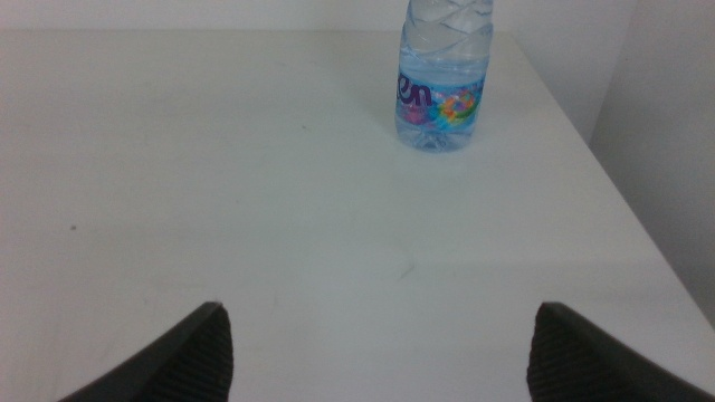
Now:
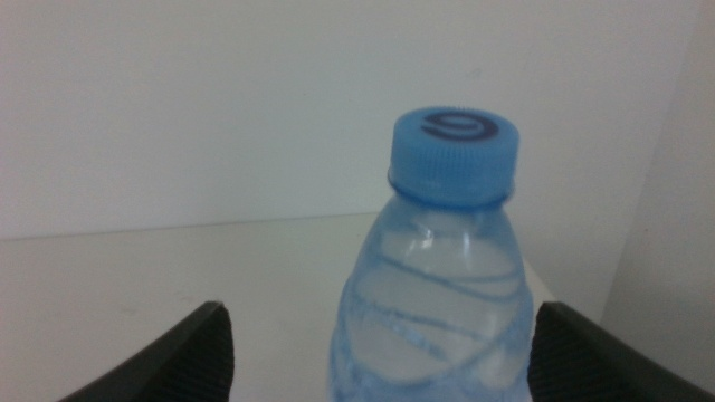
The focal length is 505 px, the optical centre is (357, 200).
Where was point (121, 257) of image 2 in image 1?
[275, 39]
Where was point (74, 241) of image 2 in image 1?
[245, 30]
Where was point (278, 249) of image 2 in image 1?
[370, 42]
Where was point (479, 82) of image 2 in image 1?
out of view
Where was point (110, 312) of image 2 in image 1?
[275, 61]
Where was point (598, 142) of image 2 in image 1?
out of view
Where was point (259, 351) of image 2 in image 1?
[361, 81]
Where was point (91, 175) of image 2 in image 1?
out of view
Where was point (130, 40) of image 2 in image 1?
out of view
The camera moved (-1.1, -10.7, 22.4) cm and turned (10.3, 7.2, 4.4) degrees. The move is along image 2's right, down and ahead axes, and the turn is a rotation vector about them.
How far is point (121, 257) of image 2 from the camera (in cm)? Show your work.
Same point in image 1: (275, 39)
Lens distortion: small
Corrected for the turn = (275, 39) rotated by (-10.3, -7.2, -4.4) degrees = (204, 140)
Disparity in y = 140 − 257 = -117 px
Pixels from centre = 140 − 200 = -60 px
Depth = (focal length × move down − pixels from centre × move ahead) / disparity = (505 × (-10.7) − (-60) × 22.4) / (-117) = (-5403.5 − (-1344)) / (-117) = -4059.5 / (-117) = 34.7 cm
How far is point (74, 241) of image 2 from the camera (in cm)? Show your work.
Same point in image 1: (245, 30)
Lens distortion: small
Corrected for the turn = (245, 30) rotated by (-10.3, -7.2, -4.4) degrees = (173, 133)
Disparity in y = 133 − 241 = -108 px
Pixels from centre = 133 − 200 = -67 px
Depth = (focal length × move down − pixels from centre × move ahead) / disparity = (505 × (-10.7) − (-67) × 22.4) / (-108) = (-5403.5 − (-1500.8)) / (-108) = -3902.7 / (-108) = 36.1 cm
